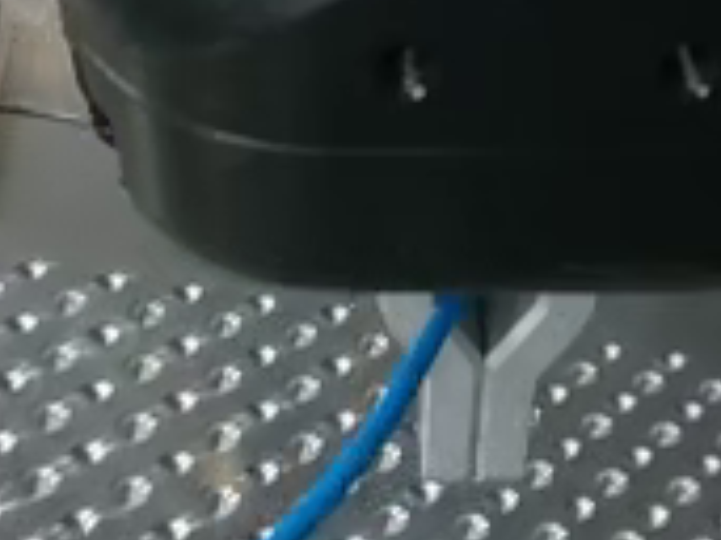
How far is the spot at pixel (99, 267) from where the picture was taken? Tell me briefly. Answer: 13.4 inches from the camera.
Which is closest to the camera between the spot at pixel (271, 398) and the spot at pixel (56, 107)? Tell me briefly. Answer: The spot at pixel (271, 398) is in front.
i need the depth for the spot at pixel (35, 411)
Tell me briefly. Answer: The spot at pixel (35, 411) sits about 11.7 inches away.
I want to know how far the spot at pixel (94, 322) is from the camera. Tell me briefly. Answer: The spot at pixel (94, 322) sits about 12.7 inches away.
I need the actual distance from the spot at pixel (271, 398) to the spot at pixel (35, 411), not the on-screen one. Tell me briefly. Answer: Straight line: 2.2 inches.
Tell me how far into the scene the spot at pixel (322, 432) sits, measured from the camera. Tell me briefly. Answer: That's 12.3 inches.
